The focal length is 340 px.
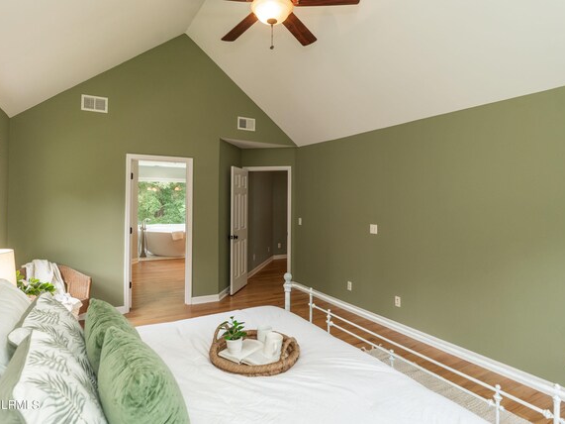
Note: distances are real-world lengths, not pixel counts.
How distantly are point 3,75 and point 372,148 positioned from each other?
148 inches

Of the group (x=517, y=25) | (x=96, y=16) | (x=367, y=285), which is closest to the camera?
(x=517, y=25)

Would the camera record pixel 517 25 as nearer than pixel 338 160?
Yes

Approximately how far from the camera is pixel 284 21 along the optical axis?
7.91 feet

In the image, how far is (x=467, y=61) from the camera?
282 cm

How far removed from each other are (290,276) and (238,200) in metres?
3.05

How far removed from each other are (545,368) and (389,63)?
2.89 meters

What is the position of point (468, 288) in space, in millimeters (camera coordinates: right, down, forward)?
(1757, 724, 3228)

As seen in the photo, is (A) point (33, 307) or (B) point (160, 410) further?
(A) point (33, 307)

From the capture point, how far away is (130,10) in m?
3.08

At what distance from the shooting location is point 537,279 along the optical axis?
2.74 meters

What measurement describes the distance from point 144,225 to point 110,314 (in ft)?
26.2

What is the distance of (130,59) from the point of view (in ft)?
14.0

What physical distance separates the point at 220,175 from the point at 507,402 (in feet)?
13.1

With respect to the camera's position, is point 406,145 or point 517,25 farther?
point 406,145

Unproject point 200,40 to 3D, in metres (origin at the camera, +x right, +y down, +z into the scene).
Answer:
(-1.09, -2.28, 4.48)

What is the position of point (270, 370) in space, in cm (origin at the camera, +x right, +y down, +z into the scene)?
(-5, 72, 155)

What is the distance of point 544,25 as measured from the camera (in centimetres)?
230

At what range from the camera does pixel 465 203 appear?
3247 mm

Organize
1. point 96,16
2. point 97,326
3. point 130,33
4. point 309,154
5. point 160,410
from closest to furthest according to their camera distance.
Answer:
point 160,410 → point 97,326 → point 96,16 → point 130,33 → point 309,154

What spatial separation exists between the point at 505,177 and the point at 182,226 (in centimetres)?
832

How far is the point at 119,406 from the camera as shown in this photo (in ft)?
2.85

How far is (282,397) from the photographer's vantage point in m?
1.36
